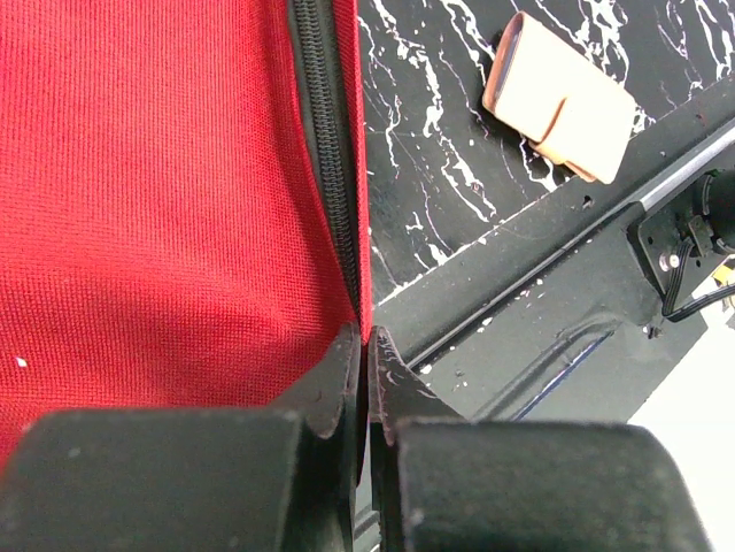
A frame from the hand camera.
distance camera the surface at (x=525, y=207)
(Unit: inches) A rough figure will do.
11
how far between the surface at (x=525, y=207) and the surface at (x=87, y=139)
(Unit: inches) A rough figure will do.
9
how far away is the surface at (x=87, y=139) from the camera in this shot
(Unit: inches) A rough figure will do.
6
